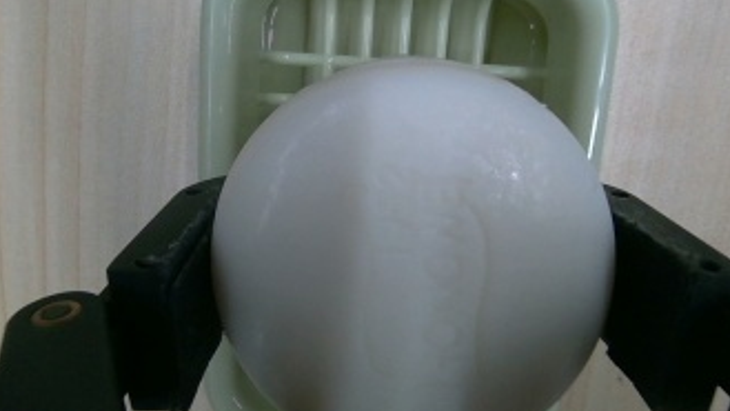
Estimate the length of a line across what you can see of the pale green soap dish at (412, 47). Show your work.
Real span ≈ 8.3 cm
Endpoints: (203, 47), (613, 47)
Apparent span = 613 − 203 = 410 px
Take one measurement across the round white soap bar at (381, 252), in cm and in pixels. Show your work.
Real span ≈ 6.1 cm
Endpoints: (214, 252), (611, 252)
Apparent span = 611 − 214 = 397 px
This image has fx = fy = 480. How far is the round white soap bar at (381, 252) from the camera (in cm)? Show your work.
Distance from the camera = focal length × real span / apparent span = 480 × 6.1 / 397 = 7.4 cm
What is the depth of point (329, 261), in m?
0.07
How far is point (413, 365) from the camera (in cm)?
6.9
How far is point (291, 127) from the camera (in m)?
0.07
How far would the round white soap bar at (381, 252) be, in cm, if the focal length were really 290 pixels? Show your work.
Distance from the camera = focal length × real span / apparent span = 290 × 6.1 / 397 = 4.5 cm
